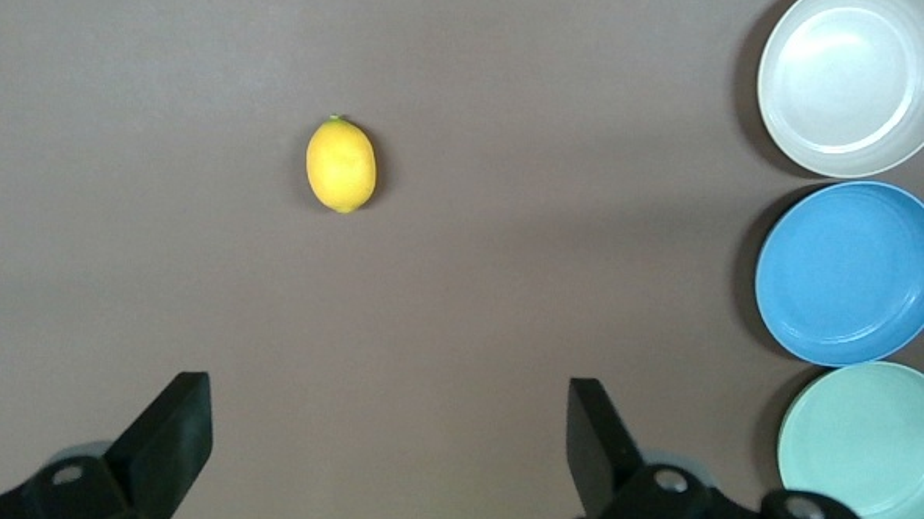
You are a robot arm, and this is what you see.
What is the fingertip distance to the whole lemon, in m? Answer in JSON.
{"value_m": 0.379}
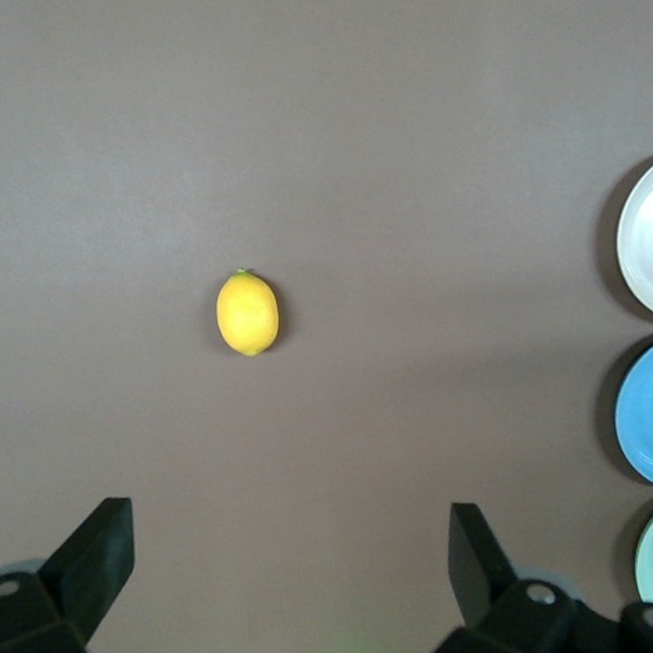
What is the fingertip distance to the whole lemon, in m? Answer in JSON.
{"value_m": 0.380}
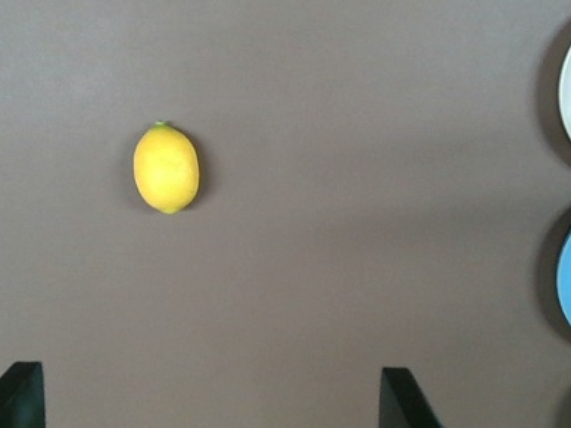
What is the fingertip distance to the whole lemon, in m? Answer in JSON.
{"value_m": 0.379}
